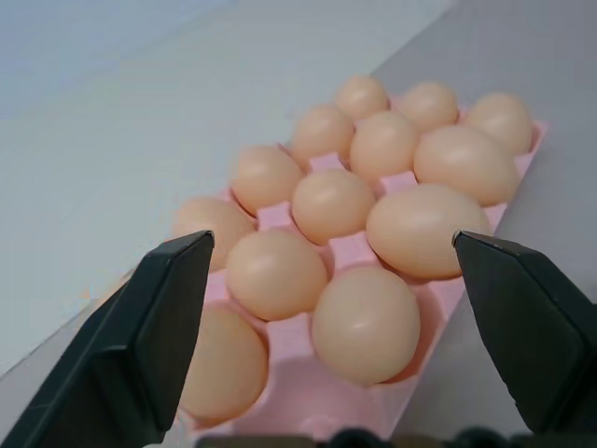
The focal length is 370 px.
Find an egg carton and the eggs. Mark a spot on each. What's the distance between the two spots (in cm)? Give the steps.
Egg carton: at (335, 252), depth ~ 16.1 cm
Eggs: at (361, 322), depth ~ 12.6 cm
Difference in the image plane ~ 2.2 cm
Depth difference = 16.1 - 12.6 = 3.5 cm
Total distance = sqrt(difference in the image plane**2 + depth difference**2) = sqrt(2.2**2 + 3.5**2) = 4.1 cm
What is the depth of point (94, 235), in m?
0.255
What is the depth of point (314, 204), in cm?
16.8
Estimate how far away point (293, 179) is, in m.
0.196
